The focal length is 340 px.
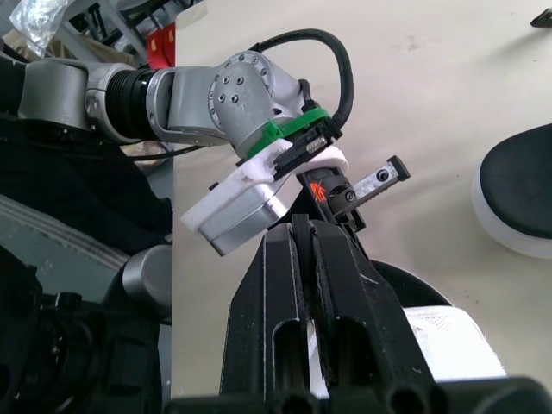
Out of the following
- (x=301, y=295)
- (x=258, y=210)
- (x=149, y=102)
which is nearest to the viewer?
(x=301, y=295)

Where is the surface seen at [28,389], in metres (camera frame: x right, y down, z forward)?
(-0.204, 0.148, 0.271)

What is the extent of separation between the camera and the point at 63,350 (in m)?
0.308

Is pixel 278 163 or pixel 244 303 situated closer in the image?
pixel 244 303

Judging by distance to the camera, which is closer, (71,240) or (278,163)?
(278,163)

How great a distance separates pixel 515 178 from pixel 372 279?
173mm

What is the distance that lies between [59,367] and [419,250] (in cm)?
32.5

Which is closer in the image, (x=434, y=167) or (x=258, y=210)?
(x=258, y=210)

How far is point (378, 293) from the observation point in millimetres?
67

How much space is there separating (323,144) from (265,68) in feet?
0.252

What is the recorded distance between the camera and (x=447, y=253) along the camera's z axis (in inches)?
8.70

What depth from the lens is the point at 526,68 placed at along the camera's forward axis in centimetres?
26.9

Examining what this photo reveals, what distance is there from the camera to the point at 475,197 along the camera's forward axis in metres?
0.202

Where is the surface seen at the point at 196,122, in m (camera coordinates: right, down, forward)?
(-0.058, -0.060, 0.236)

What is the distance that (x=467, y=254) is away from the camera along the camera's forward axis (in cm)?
21.6

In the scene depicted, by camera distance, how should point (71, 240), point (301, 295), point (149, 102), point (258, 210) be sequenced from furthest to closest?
point (71, 240)
point (149, 102)
point (258, 210)
point (301, 295)

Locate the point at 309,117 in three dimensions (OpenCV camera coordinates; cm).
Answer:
(1.5, -4.5, 16.8)

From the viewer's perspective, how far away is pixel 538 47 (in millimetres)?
275

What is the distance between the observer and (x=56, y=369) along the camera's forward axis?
0.977 feet

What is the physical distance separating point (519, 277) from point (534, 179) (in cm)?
5.9

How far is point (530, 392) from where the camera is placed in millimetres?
52

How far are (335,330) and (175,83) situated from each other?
23.5 cm

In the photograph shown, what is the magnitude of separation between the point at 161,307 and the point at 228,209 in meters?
0.289
